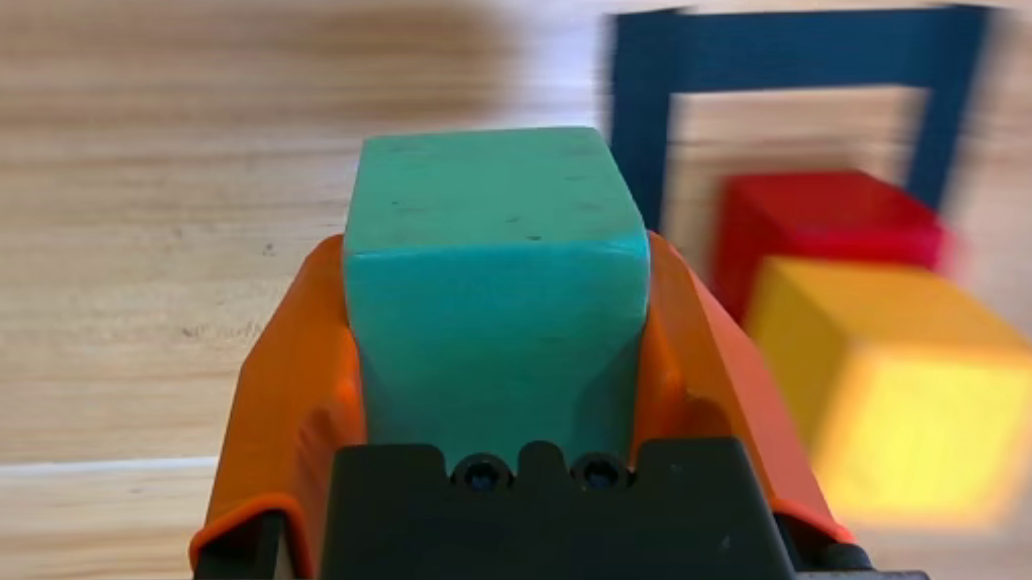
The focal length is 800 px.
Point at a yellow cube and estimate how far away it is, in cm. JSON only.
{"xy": [921, 405], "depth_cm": 14.6}
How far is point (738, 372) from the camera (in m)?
0.097
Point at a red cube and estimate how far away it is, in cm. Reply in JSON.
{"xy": [841, 217], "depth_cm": 18.5}
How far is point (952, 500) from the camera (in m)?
0.155
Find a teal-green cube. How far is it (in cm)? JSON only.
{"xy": [495, 249], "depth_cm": 10.1}
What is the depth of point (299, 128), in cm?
20.1
